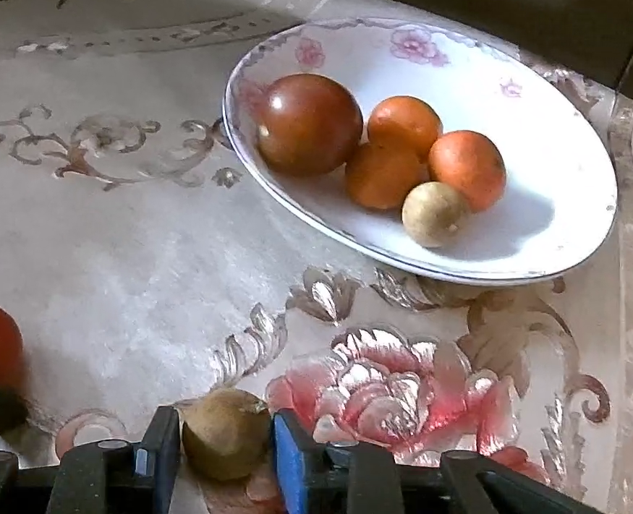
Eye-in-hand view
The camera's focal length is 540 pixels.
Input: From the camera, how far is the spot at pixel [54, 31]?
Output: 12.0 inches
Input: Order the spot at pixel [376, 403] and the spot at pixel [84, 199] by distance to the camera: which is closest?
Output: The spot at pixel [376, 403]
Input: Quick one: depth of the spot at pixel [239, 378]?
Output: 7.0 inches
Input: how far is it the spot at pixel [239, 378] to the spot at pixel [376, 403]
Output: 1.9 inches
